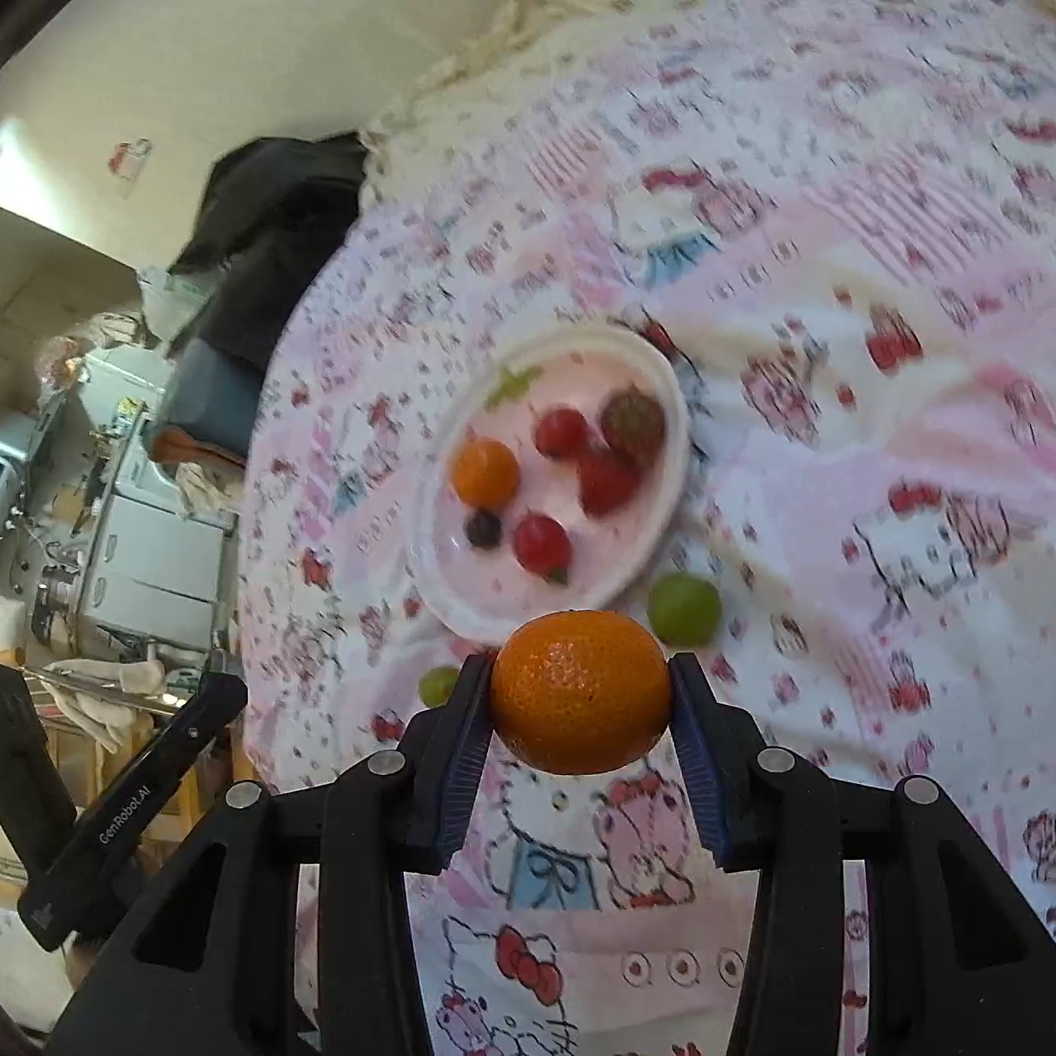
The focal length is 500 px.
What does the strawberry at [608, 478] measure across in mm? Roughly is fine. Reply in plain English. Roughly 32 mm.
Depth to the bedspread at [932, 258], please. (Unit: mm) Roughly is fine. Reply in plain English. 164 mm, roughly.
Teleop here, how wide is the orange at [581, 683] so I can set the jaws in mm? Roughly is fine. Reply in plain English. It measures about 39 mm.
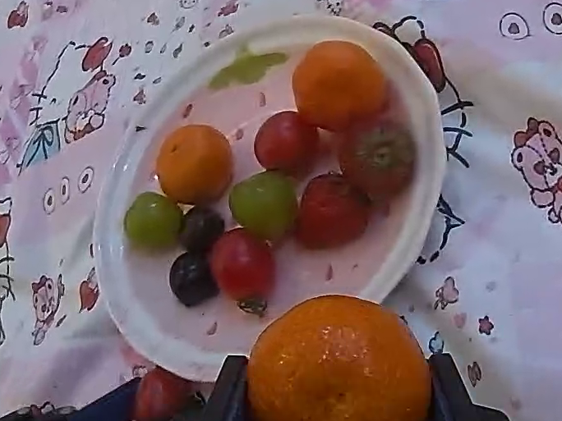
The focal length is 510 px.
What does the red tomato at [283, 140] measure across in mm? Roughly is fine. Reply in plain English. Roughly 31 mm.
Depth to the red tomato at [283, 140], please. (Unit: mm) Roughly is fine. Reply in plain English. 239 mm, roughly.
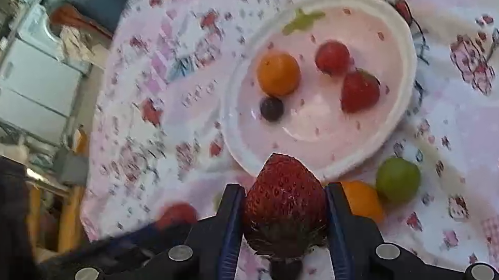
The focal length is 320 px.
What does the large strawberry at [284, 215] measure across in mm? Roughly is fine. Reply in plain English. Roughly 30 mm.
Depth to the large strawberry at [284, 215], please. (Unit: mm) Roughly is fine. Reply in plain English. 100 mm, roughly.
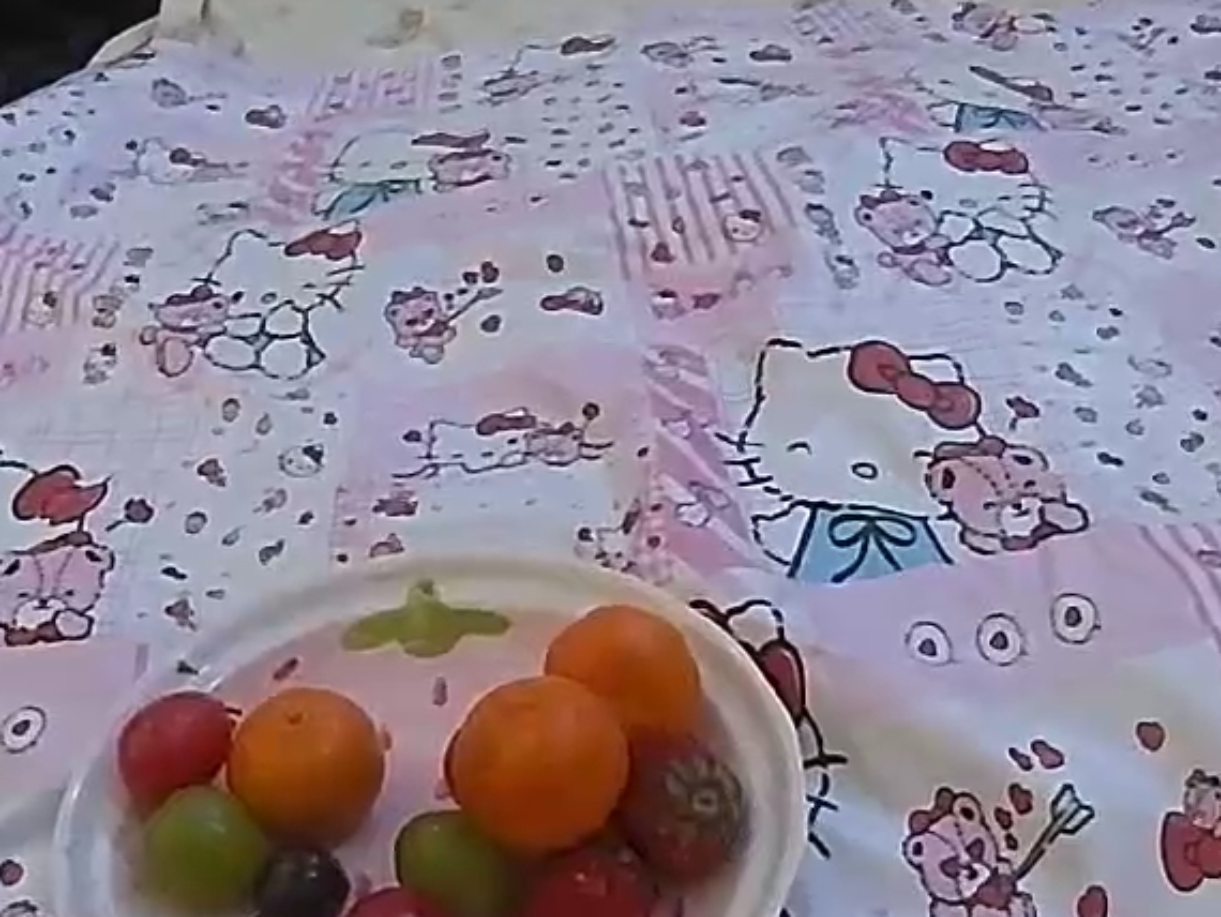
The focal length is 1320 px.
What does the round orange tangerine at [534, 765] measure across in mm? Roughly is fine. Reply in plain English. Roughly 42 mm.
Depth to the white fruit-filled plate at [450, 628], please. (Unit: mm) Roughly is fine. Reply in plain English. 410 mm, roughly.
